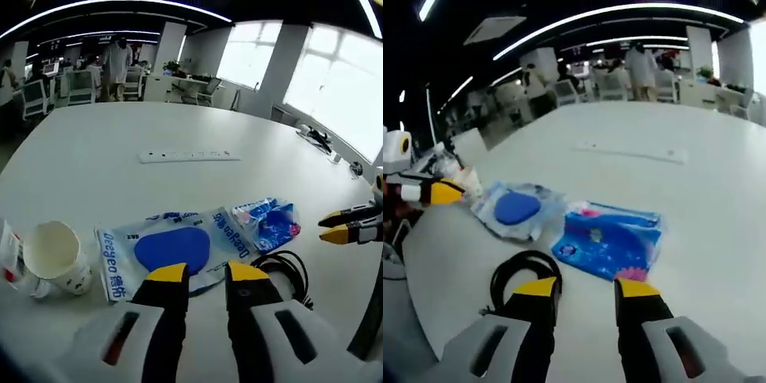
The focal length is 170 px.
<question>Please identify which of the white power strip at 189,156 and the smaller blue printed pouch at 270,223 is nearest the camera. Reply in plain English.</question>
<answer>Depth-wise, of the white power strip at 189,156 and the smaller blue printed pouch at 270,223, the nearer is the smaller blue printed pouch.</answer>
<question>Please identify which of the spot at 102,89 and the spot at 69,164 is nearest the camera. Reply in plain English.</question>
<answer>Depth-wise, of the spot at 102,89 and the spot at 69,164, the nearer is the spot at 69,164.</answer>
<question>Please identify which of the spot at 135,72 and the spot at 122,167 is nearest the camera. Reply in plain English.</question>
<answer>Depth-wise, of the spot at 135,72 and the spot at 122,167, the nearer is the spot at 122,167.</answer>
<question>Please identify which of the spot at 241,188 and the spot at 162,87 is nearest the camera. Reply in plain English.</question>
<answer>Depth-wise, of the spot at 241,188 and the spot at 162,87, the nearer is the spot at 241,188.</answer>
<question>Need depth of the spot at 296,86 from the camera. Roughly is fine. Reply in plain English.</question>
<answer>Seen from the camera, the spot at 296,86 lies at a depth of 193 cm.</answer>
